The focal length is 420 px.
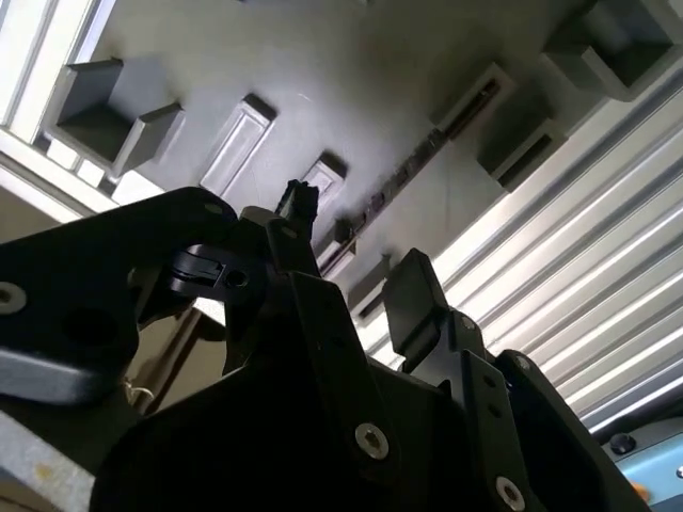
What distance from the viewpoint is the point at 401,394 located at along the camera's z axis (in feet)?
0.28

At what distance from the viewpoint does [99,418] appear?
0.203ft

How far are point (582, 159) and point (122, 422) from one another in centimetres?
24.1

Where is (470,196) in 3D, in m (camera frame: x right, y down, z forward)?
(0.070, -0.032, 0.229)

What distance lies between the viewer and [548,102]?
0.20 metres

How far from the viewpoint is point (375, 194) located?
0.23m

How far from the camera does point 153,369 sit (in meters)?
0.46

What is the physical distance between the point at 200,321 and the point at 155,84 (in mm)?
315

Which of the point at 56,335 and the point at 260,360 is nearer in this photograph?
the point at 56,335

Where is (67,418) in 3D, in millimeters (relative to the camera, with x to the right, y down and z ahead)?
(-39, 23, 60)

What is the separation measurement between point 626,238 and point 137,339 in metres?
0.27

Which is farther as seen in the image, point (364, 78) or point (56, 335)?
point (364, 78)

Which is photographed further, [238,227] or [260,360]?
[238,227]

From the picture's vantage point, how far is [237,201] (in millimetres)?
234

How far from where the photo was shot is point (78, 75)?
177 millimetres

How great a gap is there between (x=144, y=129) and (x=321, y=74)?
0.09 metres

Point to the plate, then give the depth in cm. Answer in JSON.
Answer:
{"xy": [321, 75], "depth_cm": 20.2}

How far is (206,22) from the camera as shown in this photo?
0.636 feet

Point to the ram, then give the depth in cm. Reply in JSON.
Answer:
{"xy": [411, 172], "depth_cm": 20.8}
